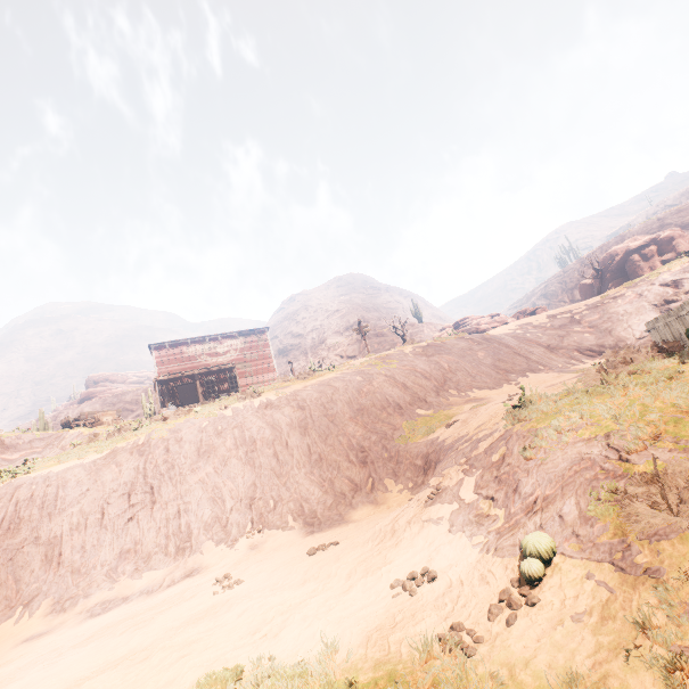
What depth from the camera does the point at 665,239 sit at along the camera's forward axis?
32.7 m

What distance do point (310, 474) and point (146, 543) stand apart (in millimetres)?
5841

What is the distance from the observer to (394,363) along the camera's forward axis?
821 inches

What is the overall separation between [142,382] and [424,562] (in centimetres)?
7593

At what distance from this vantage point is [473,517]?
6.34 metres

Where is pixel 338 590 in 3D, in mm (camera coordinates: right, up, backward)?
(-95, -4159, -6241)

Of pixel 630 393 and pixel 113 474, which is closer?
pixel 630 393

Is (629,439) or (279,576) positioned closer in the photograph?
(629,439)

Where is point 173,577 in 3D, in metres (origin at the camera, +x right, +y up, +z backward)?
(-4.93, -6.74, -10.72)

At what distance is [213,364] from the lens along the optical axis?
32806 mm

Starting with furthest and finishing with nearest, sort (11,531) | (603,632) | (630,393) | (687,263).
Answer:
1. (687,263)
2. (11,531)
3. (630,393)
4. (603,632)

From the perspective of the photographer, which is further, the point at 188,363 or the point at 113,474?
the point at 188,363

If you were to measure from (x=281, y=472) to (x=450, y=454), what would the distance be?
7.19 metres

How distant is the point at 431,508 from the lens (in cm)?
754

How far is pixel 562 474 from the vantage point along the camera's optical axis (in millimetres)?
5135

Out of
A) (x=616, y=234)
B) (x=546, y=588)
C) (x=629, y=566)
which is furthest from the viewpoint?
(x=616, y=234)

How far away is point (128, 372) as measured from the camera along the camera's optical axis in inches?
3085

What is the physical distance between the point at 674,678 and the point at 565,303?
67.8 metres

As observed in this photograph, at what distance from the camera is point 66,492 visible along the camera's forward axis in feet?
44.4

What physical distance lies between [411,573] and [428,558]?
49 centimetres

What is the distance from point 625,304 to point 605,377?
2532 centimetres

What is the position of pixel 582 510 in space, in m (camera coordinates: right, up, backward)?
(2.91, -2.04, -4.46)

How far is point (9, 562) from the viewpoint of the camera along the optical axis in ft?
39.4
